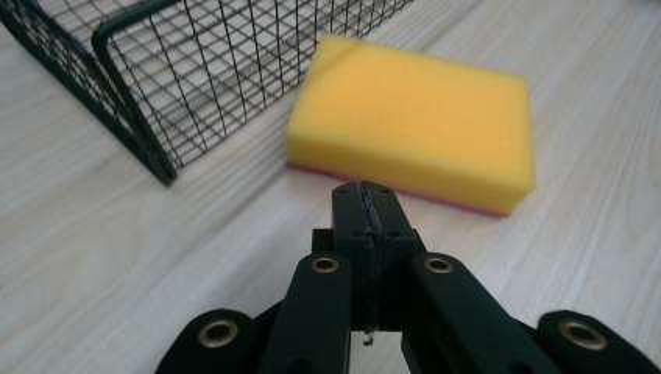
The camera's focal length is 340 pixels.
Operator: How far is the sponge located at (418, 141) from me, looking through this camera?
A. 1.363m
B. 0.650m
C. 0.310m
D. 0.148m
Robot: D
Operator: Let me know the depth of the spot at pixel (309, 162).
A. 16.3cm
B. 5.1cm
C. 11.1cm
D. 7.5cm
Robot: A
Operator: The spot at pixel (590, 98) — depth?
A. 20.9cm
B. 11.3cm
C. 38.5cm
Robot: A
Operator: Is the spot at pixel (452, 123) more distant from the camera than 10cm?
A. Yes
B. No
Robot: A
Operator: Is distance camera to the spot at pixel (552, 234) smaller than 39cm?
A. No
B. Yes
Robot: B
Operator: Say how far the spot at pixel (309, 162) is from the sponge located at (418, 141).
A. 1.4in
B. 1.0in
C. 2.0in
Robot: C
